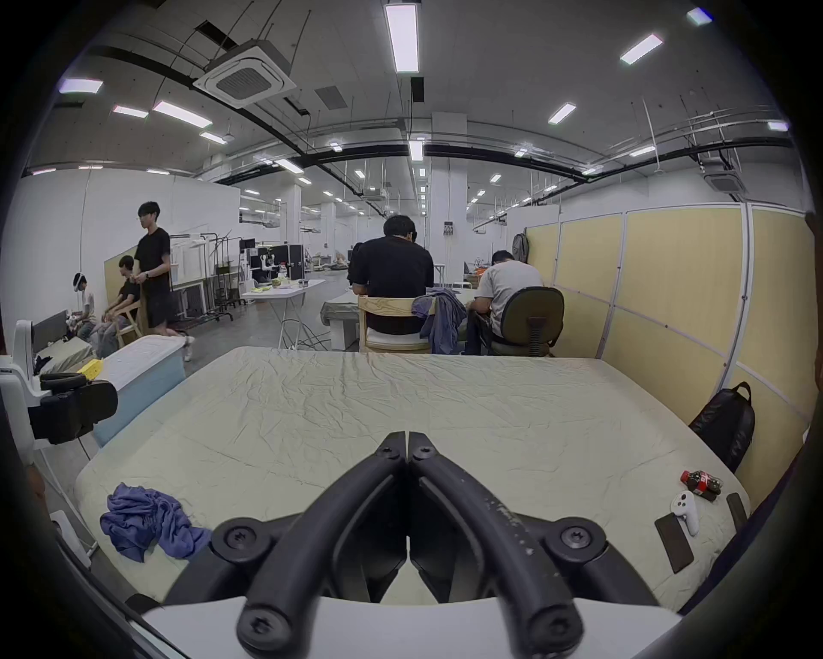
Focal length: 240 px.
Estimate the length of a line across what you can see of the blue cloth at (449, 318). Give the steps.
Real size ≈ 27.7 cm
Opposite edges: (421, 328), (467, 313)
Size in pixels = sqrt((467 - 421)^2 + (328 - 313)^2) = 48 px
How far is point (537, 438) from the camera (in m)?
0.567
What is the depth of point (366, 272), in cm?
128.7
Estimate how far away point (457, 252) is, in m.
6.092
